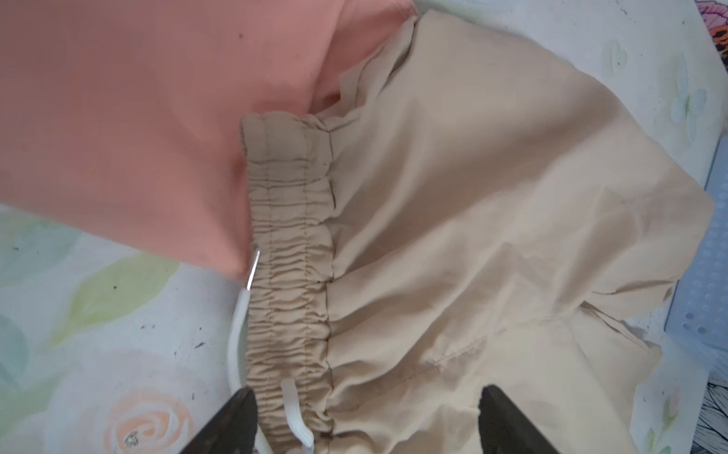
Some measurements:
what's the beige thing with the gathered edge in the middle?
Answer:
It's a garment with an elastic waistband, probably shorts or trousers.
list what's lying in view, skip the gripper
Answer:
beige garment, white cord, pink cloth, floral sheet, part of a blue-grey item
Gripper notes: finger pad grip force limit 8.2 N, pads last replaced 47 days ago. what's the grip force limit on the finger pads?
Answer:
8.2 N
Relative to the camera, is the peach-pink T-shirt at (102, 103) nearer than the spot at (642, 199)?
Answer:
Yes.
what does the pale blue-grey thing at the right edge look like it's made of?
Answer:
It looks like molded plastic.
